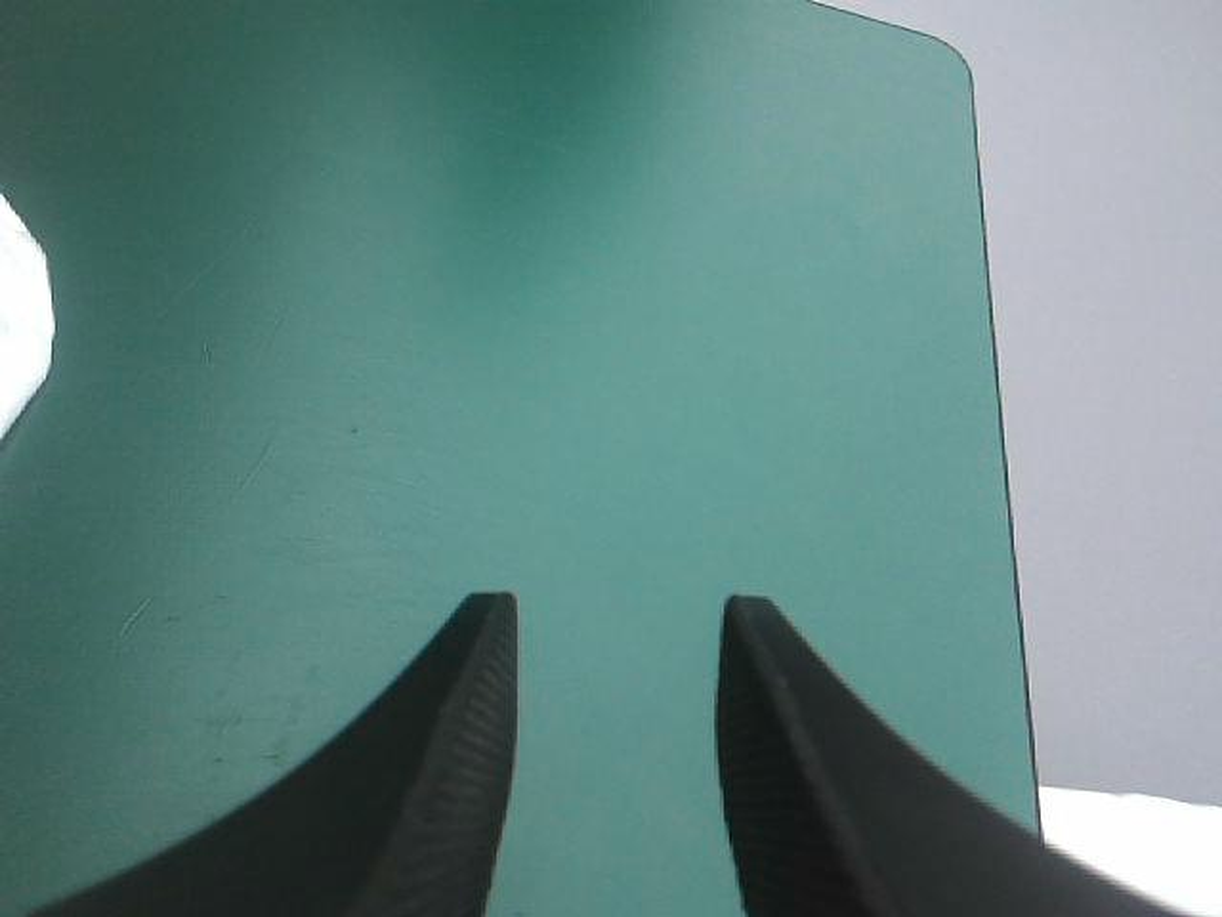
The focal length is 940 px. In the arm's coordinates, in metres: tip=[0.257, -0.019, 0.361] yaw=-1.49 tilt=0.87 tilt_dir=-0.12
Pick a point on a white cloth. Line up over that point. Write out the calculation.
White cloth: at (31, 354)
Going straight down, the gripper lands at: (436, 826)
Offset right in the picture ≈ -0.187 m
Offset up in the picture ≈ 0.176 m
Picture right, in the arm's axes = (cos(yaw), sin(yaw)) = (cos(-1.49), sin(-1.49)) = (0.081, -0.997)
Picture up, in the arm's axes = (-sin(yaw), cos(yaw)) = (0.997, 0.081)
Move = offset right × picture right + offset up × picture up = -0.187 × (0.081, -0.997) + 0.176 × (0.997, 0.081) = (0.160, 0.201) m
New position = tip + move = (0.257, -0.019) + (0.160, 0.201) = (0.417, 0.182) m
Distance to move = √(0.160² + 0.201²) = 0.257 m
Lined up to begin with (within 0.02 m)? 0.257 ≥ 0.02, so no
